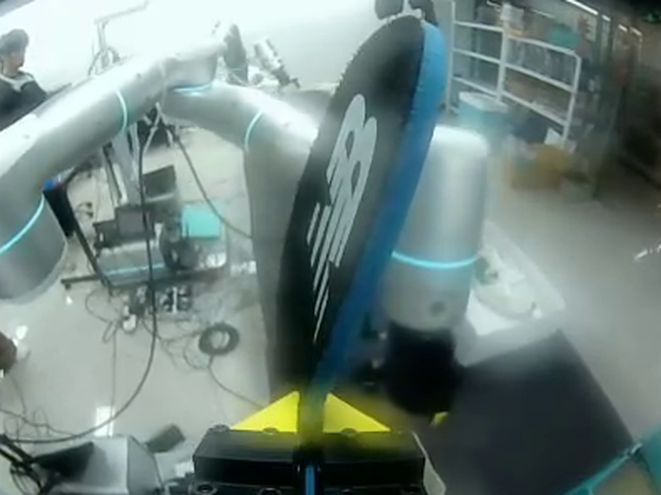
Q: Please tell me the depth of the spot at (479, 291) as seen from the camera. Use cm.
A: 82.4 centimeters
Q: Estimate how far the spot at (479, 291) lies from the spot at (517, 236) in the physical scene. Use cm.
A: 192.0 centimeters
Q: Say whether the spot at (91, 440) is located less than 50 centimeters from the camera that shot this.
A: No
